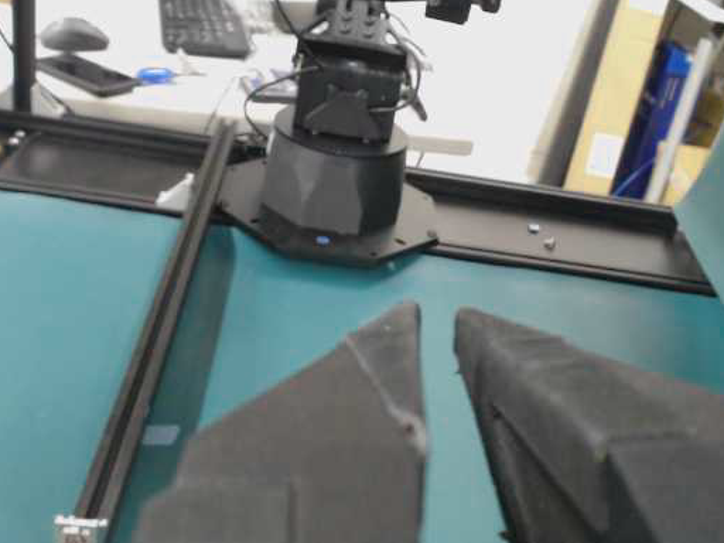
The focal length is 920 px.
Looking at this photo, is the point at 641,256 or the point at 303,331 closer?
the point at 303,331

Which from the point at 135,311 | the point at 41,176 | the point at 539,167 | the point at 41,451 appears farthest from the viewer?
the point at 539,167

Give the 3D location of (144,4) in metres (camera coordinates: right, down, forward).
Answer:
(-0.364, -0.447, 1.548)

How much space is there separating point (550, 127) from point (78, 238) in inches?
77.14

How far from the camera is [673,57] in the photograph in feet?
8.354

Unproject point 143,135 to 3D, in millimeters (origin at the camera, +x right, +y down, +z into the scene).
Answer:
(-233, -146, 982)

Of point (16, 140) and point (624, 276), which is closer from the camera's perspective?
point (624, 276)

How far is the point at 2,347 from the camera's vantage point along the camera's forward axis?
0.624m

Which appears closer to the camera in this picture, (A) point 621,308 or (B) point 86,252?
(B) point 86,252

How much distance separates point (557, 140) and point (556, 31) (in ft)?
0.977

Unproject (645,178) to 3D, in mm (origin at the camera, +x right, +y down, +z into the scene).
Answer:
(833, -272, 2716)

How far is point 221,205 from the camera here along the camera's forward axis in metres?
0.849

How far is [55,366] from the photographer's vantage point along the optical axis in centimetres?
61.5

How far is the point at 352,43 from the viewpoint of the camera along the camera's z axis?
768 mm

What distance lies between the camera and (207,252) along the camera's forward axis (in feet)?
2.594

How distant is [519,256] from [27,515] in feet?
1.724

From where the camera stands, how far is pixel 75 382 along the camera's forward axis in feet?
1.985

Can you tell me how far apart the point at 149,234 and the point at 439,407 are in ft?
1.025

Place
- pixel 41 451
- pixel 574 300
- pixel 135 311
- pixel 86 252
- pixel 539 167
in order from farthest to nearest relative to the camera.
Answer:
pixel 539 167, pixel 574 300, pixel 86 252, pixel 135 311, pixel 41 451

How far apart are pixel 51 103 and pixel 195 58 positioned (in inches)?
14.12

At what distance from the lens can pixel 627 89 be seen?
2417mm

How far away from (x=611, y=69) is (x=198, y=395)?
2026mm

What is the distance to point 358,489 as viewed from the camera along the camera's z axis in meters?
0.077
